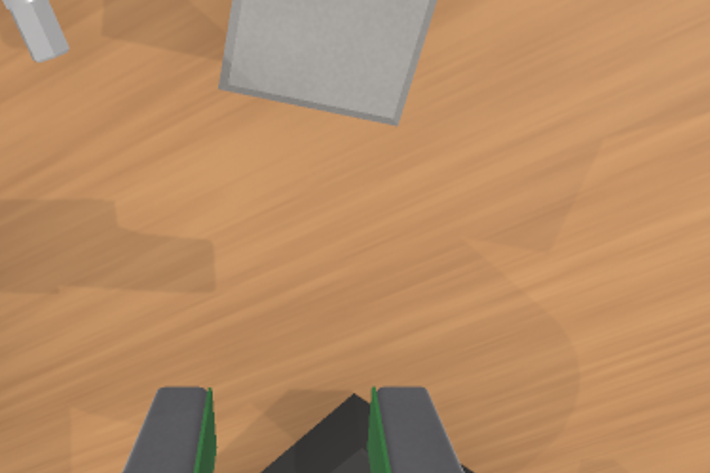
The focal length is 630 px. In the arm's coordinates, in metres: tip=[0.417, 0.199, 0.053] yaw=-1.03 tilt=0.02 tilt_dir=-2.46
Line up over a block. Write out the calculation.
Block: pixel (333, 2)
Spot straight below the gripper: (290, 276)
Error right in the image ≈ 0.007 m
Error up in the image ≈ 0.066 m
Image right, in the arm's axes = (cos(yaw), sin(yaw)) = (cos(-1.03), sin(-1.03)) = (0.515, -0.857)
Image up, in the arm's axes = (-sin(yaw), cos(yaw)) = (0.857, 0.515)
Move = error right × image right + error up × image up = 0.007 × (0.515, -0.857) + 0.066 × (0.857, 0.515) = (0.060, 0.028) m
New position = tip + move = (0.417, 0.199) + (0.060, 0.028) = (0.477, 0.227) m
Distance to move = √(0.060² + 0.028²) = 0.066 m
Already lined up (within 0.02 m)? 0.066 ≥ 0.02, so no
